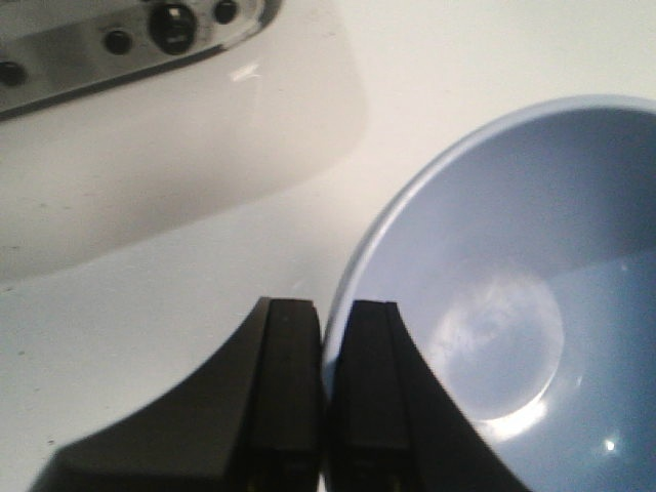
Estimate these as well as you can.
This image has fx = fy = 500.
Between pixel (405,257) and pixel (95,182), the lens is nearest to pixel (405,257).
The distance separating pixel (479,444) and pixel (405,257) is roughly 2.9 in.
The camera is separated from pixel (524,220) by 6.0 in.
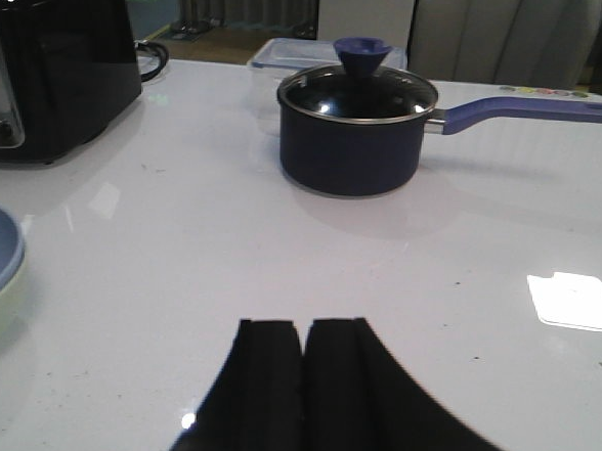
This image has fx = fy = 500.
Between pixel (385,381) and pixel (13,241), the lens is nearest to pixel (385,381).
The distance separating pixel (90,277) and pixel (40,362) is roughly 3.6 in.
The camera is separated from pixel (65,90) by 21.9 in.
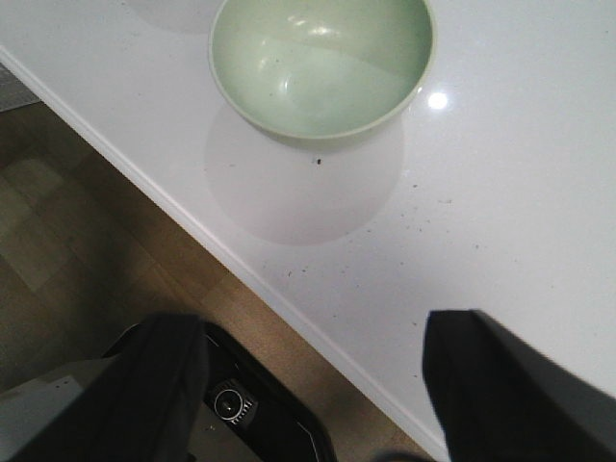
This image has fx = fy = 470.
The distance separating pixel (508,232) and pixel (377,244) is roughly 3.2 in.
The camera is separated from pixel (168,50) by 14.3 in.
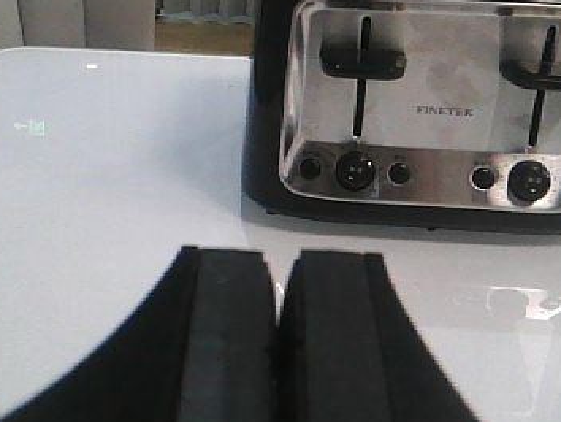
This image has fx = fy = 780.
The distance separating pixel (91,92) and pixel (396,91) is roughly 15.4 in.
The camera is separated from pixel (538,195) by 20.2 in.
